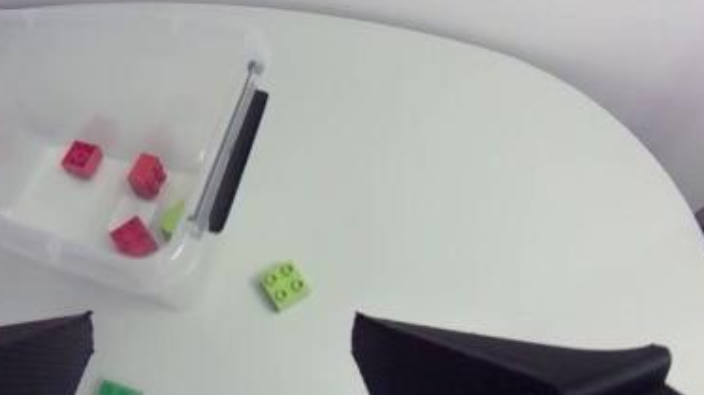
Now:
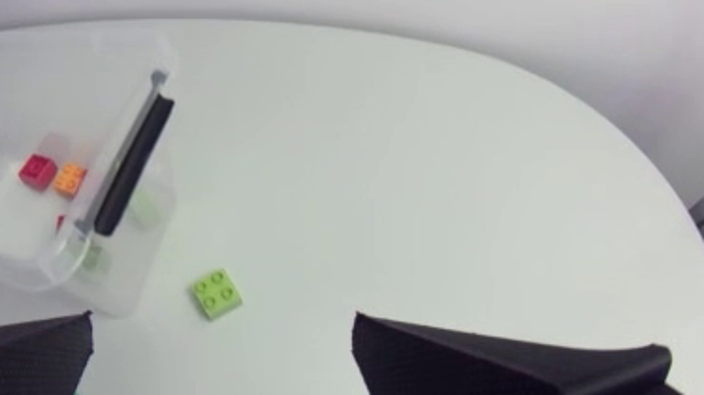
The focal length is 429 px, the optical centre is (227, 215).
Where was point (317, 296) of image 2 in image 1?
[378, 288]
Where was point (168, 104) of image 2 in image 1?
[263, 97]
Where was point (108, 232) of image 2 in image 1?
[218, 229]
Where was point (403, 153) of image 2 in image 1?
[449, 150]
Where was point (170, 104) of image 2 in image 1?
[265, 97]
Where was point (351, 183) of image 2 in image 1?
[403, 178]
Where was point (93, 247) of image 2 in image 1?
[182, 242]
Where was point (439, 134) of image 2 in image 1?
[480, 133]
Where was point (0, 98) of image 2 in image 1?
[48, 79]
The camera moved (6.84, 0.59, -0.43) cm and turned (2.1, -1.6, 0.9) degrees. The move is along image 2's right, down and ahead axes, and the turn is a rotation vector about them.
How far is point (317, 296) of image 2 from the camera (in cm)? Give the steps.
In image 1: (378, 288)
Lens distortion: too large to triangulate
Estimated depth ≈ 36.0 cm
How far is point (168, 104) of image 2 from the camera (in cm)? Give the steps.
In image 1: (263, 97)
Lens distortion: small
Corrected for the turn = (263, 97) rotated by (-2.1, 1.6, -0.9) degrees = (273, 113)
Shift in x = 273 − 168 = 105 px
Pixels from centre = 273 − 227 = 46 px
Depth = (focal length × move right − pixels from centre × move ahead) ÷ shift = (429 × 6.84 − 46 × (-0.43)) ÷ 105 = (2934.36 − (-19.78)) ÷ 105 = 2954.14 ÷ 105 = 28.1 cm
